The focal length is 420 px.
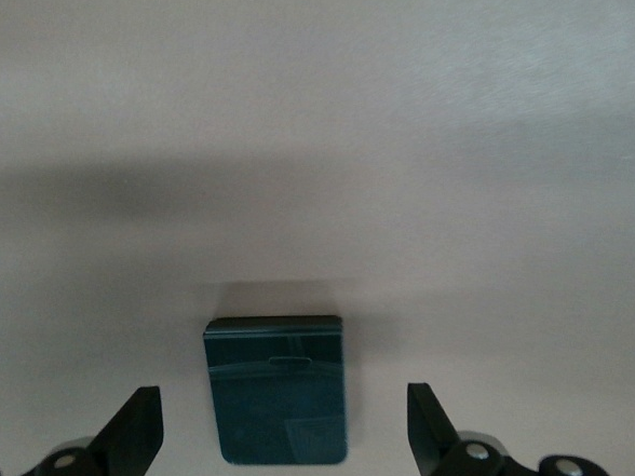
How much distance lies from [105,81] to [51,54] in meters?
0.028

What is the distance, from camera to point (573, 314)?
0.212m

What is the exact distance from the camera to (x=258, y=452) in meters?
0.220

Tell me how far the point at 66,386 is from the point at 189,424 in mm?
74

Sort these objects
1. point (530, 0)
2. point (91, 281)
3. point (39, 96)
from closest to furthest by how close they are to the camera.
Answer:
point (530, 0) → point (39, 96) → point (91, 281)

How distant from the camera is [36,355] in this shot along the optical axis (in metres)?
0.233

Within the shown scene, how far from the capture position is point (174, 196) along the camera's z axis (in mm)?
208

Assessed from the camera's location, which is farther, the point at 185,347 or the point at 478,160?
the point at 185,347

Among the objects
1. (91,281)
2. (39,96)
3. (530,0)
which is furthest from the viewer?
(91,281)

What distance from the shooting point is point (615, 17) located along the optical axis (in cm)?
17.8

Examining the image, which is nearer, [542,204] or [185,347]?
[542,204]

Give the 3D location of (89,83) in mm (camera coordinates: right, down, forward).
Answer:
(-108, -73, 196)

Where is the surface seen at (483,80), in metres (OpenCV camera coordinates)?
(0.074, -0.071, 0.187)

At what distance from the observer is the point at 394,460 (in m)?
0.240

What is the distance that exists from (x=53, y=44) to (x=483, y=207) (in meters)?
0.217

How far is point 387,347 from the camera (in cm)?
22.3

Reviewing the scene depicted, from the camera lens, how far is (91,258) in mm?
218

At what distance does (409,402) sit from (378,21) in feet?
0.515

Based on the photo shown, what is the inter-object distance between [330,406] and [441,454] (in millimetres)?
107

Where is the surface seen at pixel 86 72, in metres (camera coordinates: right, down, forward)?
(-0.109, -0.078, 0.195)

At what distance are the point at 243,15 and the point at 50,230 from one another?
14.6 cm

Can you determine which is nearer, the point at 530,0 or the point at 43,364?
the point at 530,0

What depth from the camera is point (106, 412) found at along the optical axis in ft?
0.787
